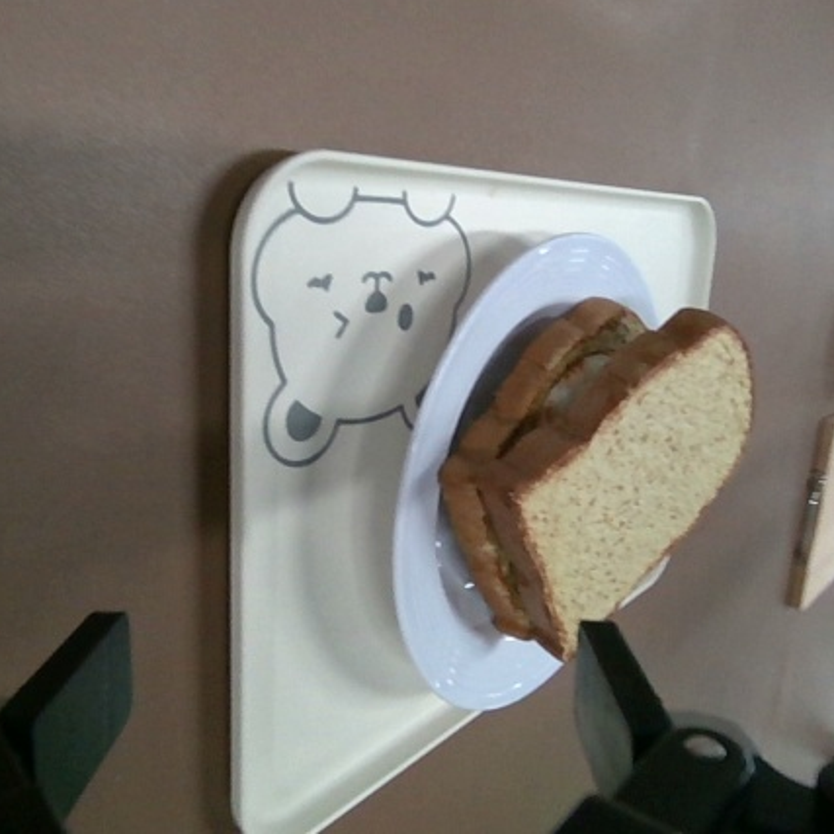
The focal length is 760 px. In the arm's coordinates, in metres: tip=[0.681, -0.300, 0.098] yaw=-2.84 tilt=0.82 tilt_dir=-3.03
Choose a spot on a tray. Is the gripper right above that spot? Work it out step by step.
Tray: at (364, 256)
Going straight down, the gripper lands at: (129, 527)
Error right in the image ~ 0.099 m
Error up in the image ~ 0.077 m
Image right, in the arm's axes = (cos(yaw), sin(yaw)) = (cos(-2.84), sin(-2.84)) = (-0.955, -0.297)
Image up, in the arm's axes = (-sin(yaw), cos(yaw)) = (0.297, -0.955)
Move = error right * image right + error up * image up = 0.099 * (-0.955, -0.297) + 0.077 * (0.297, -0.955) = (-0.072, -0.103) m
New position = tip + move = (0.681, -0.300) + (-0.072, -0.103) = (0.609, -0.403) m
Distance to move = sqrt((-0.072)**2 + (-0.103)**2) = 0.126 m
Lined up (within 0.02 m)? 0.126 >= 0.02, so no
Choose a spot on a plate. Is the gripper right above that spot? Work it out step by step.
Plate: at (481, 668)
Going straight down, the gripper lands at: (129, 527)
Error right in the image ~ 0.139 m
Error up in the image ~ -0.106 m
Image right, in the arm's axes = (cos(yaw), sin(yaw)) = (cos(-2.84), sin(-2.84)) = (-0.955, -0.297)
Image up, in the arm's axes = (-sin(yaw), cos(yaw)) = (0.297, -0.955)
Move = error right * image right + error up * image up = 0.139 * (-0.955, -0.297) + (-0.106) * (0.297, -0.955) = (-0.164, 0.060) m
New position = tip + move = (0.681, -0.300) + (-0.164, 0.060) = (0.517, -0.240) m
Distance to move = sqrt((-0.164)**2 + 0.060**2) = 0.175 m
Lined up (within 0.02 m)? 0.175 >= 0.02, so no
